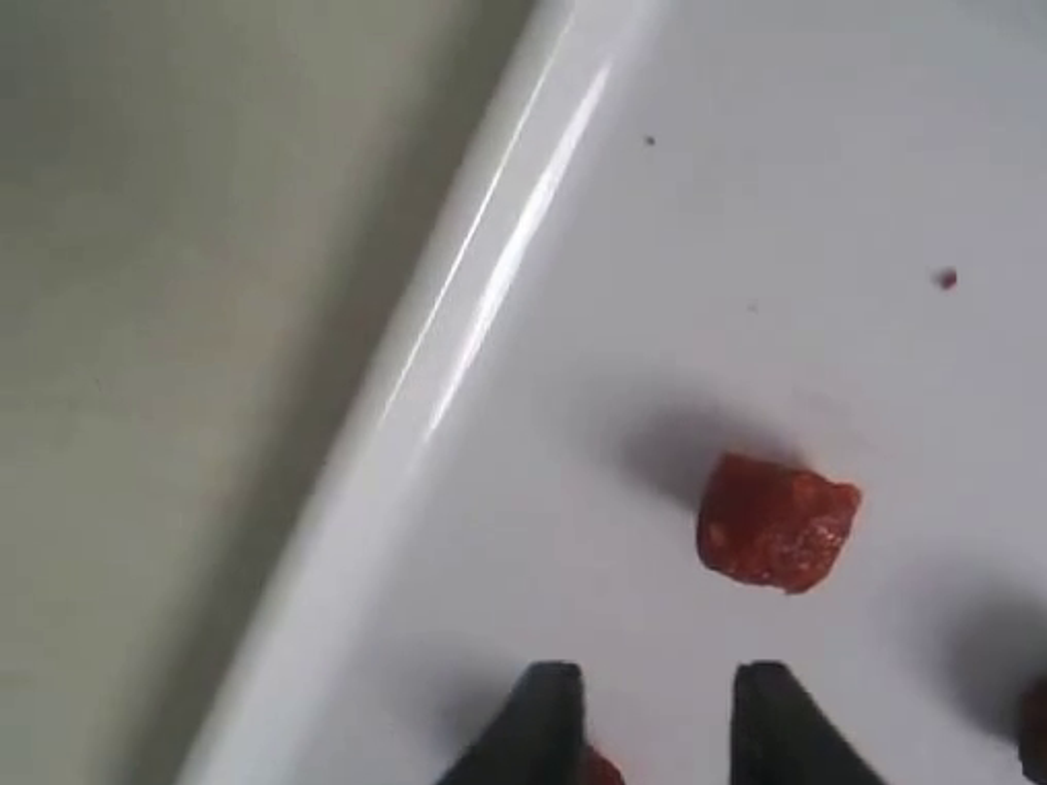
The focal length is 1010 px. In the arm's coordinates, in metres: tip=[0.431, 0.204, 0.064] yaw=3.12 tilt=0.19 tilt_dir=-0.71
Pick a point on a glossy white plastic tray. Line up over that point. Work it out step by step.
Glossy white plastic tray: at (703, 217)
Where the gripper would land: (700, 552)
Offset right in the image ≈ -0.003 m
Offset up in the image ≈ 0.058 m
Image right, in the arm's axes = (cos(yaw), sin(yaw)) = (cos(3.12), sin(3.12)) = (-1.000, 0.022)
Image up, in the arm's axes = (-sin(yaw), cos(yaw)) = (-0.022, -1.000)
Move = offset right · image right + offset up · image up = -0.003 · (-1.000, 0.022) + 0.058 · (-0.022, -1.000) = (0.002, -0.058) m
New position = tip + move = (0.431, 0.204) + (0.002, -0.058) = (0.433, 0.146) m
Distance to move = √(0.002² + (-0.058)²) = 0.058 m
Lined up already (within 0.02 m)? 0.058 ≥ 0.02, so no
